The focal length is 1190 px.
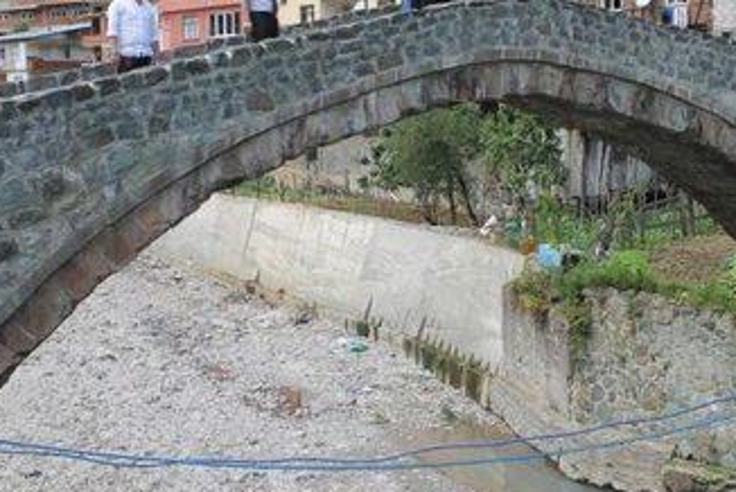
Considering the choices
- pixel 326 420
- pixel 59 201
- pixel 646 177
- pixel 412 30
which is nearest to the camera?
pixel 59 201

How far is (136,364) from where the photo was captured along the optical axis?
2264cm

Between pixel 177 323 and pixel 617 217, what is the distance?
34.4 feet

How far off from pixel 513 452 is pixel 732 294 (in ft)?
12.9

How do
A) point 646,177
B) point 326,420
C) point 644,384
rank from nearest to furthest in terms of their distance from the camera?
point 644,384 < point 326,420 < point 646,177

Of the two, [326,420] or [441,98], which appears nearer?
[441,98]

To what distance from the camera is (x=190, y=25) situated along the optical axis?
1631 inches

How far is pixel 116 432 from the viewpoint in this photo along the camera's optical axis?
18541 millimetres

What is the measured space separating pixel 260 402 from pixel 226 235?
10.8 m

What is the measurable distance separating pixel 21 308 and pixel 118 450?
10.4 metres

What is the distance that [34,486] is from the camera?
16.1 metres

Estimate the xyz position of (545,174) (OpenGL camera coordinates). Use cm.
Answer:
(344, 138, -2282)

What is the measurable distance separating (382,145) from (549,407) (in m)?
12.1

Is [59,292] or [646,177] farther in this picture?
[646,177]

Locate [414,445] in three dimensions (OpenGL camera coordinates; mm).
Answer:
(677, -2873, -17252)

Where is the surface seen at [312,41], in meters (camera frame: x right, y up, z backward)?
(-0.41, 1.53, -8.86)

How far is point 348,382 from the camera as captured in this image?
67.0 feet

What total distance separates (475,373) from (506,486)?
150 inches

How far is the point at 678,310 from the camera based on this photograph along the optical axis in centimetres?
1464

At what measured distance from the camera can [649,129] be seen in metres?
11.0

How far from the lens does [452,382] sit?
19836 millimetres

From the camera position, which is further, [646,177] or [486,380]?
[646,177]

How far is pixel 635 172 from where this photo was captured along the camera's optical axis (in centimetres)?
2287
